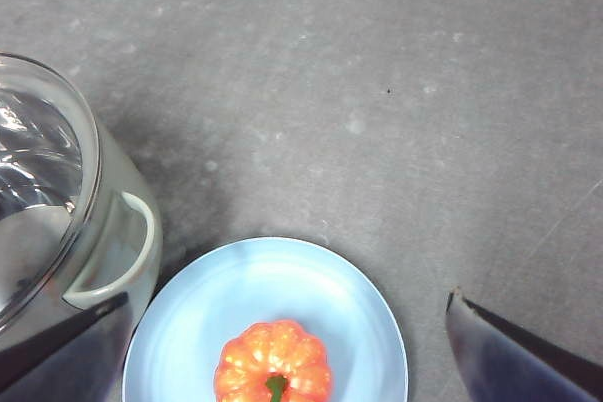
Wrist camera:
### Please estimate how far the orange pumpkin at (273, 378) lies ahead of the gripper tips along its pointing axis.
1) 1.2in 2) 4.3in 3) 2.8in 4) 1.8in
2) 4.3in

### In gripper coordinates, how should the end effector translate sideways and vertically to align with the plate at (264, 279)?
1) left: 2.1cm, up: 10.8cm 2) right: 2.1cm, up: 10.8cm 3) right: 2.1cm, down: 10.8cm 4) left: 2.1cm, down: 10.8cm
4) left: 2.1cm, down: 10.8cm

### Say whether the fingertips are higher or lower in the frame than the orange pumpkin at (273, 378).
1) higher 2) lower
1) higher

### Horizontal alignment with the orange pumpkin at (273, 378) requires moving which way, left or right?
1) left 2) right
1) left

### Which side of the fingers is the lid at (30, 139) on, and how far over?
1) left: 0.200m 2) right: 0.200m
1) left: 0.200m

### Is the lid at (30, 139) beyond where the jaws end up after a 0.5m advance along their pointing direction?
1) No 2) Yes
1) No

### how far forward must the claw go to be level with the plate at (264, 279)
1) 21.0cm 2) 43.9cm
1) 21.0cm

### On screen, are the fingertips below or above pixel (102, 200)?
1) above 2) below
2) below

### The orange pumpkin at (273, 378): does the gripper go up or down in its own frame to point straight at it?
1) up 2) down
2) down

